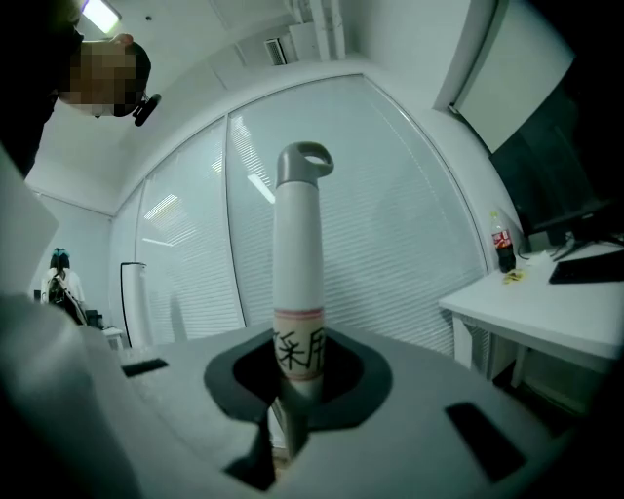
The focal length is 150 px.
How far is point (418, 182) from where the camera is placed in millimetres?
540

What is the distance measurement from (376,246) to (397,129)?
67.0 cm

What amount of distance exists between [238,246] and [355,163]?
0.67 meters

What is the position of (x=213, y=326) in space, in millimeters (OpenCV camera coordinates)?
(-485, 406, 630)

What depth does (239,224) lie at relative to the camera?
673 millimetres

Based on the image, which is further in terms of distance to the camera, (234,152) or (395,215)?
(234,152)

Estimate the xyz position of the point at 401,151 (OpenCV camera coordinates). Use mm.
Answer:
(461, -475, 571)

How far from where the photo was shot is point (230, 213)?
0.69m

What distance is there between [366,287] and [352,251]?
151 mm

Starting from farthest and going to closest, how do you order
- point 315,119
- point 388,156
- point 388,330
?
point 315,119, point 388,156, point 388,330

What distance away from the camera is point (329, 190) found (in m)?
0.61

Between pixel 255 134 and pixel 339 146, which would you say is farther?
pixel 255 134

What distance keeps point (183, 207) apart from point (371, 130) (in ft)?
3.96

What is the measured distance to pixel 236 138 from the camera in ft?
2.54

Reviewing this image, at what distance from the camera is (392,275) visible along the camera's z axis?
52.1cm

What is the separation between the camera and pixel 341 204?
0.59 m

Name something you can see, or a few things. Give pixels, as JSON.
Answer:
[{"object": "cola bottle", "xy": [501, 249]}]

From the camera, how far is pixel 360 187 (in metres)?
0.59
